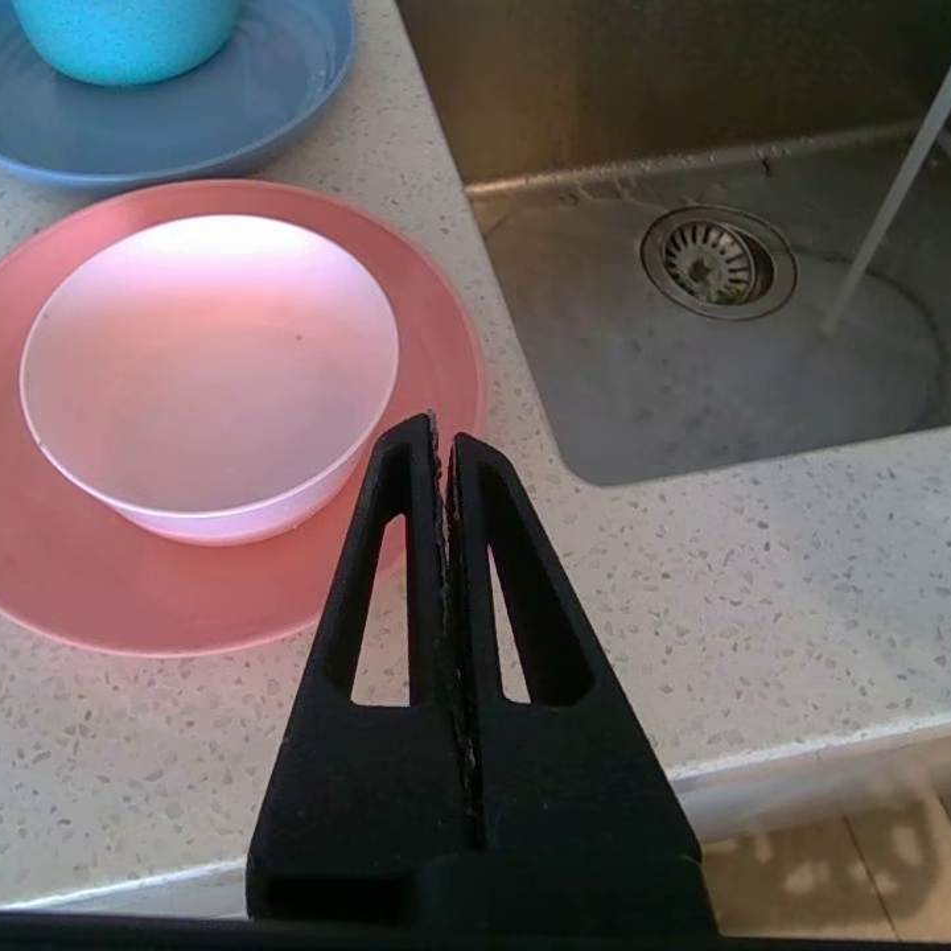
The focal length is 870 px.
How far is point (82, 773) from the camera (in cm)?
27.6
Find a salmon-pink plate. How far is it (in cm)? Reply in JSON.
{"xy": [127, 592], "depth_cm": 28.3}
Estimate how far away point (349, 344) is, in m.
0.301
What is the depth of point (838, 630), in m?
0.291
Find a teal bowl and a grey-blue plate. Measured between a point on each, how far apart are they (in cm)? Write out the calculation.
Teal bowl: pixel (115, 41), depth ~ 38.7 cm
Grey-blue plate: pixel (103, 140), depth ~ 40.2 cm
Gap across the image ~ 4.0 cm
Depth gap = 40.2 - 38.7 = 1.5 cm
Straight-line distance = sqrt(gap across the image**2 + depth gap**2) = sqrt(4.0**2 + 1.5**2) = 4.3 cm
